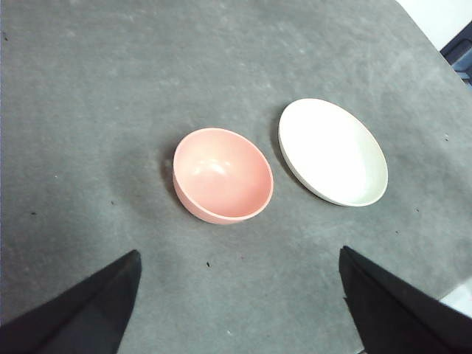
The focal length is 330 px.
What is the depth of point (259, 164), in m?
0.419
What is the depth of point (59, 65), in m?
0.424
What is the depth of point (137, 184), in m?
0.387
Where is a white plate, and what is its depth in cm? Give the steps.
Position in the image: (332, 153)
Opposite edges: (286, 107), (378, 199)
Size in the image = √((378 − 286)² + (199 − 107)²) = 130 px
Physical size ≈ 20.0 cm
Depth = focal length × physical size / size in the image = 330 × 20.0 / 130 = 50.8 cm
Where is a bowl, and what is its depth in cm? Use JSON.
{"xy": [223, 180], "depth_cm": 43.2}
